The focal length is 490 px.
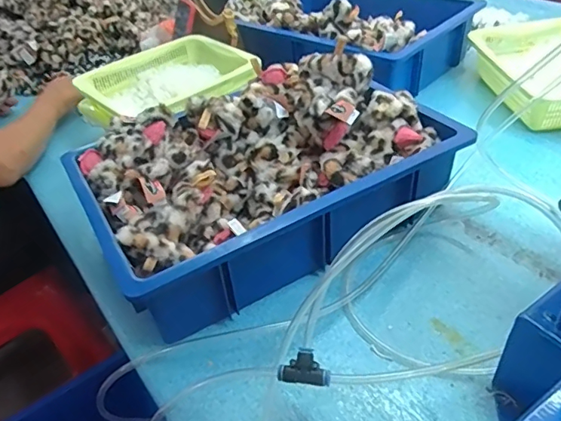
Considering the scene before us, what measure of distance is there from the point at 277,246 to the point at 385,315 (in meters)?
0.144

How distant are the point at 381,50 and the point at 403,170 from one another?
1.130ft

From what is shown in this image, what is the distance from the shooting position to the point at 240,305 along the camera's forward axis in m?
0.563

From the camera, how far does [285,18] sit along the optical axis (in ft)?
3.091

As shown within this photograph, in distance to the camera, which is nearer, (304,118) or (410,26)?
(304,118)

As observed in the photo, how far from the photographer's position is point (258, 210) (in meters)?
0.633

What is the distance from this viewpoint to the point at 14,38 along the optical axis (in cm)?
115.9

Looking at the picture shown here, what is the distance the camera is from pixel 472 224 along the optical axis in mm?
641

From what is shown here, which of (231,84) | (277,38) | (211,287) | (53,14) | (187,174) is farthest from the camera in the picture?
(53,14)

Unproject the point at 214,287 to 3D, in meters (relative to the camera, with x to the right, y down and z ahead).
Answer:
(-0.073, 0.085, 0.542)

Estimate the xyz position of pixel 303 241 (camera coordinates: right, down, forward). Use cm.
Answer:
(2.6, 3.6, 56.3)

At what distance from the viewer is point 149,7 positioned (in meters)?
1.328

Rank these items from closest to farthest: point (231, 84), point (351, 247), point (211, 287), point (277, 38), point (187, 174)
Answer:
point (351, 247) < point (211, 287) < point (187, 174) < point (231, 84) < point (277, 38)

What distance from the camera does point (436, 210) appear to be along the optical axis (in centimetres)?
64.6

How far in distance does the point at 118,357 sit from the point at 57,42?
743 millimetres

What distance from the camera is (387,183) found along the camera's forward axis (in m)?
0.561

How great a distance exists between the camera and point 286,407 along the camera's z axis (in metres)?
0.471

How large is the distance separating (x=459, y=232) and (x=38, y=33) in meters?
1.050

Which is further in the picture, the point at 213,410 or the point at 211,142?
the point at 211,142

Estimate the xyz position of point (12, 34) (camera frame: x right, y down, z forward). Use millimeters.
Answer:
(-652, -428, 1165)

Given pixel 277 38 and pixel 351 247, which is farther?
pixel 277 38

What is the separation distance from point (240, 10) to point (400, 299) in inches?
29.66

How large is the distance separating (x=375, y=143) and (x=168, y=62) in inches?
20.51
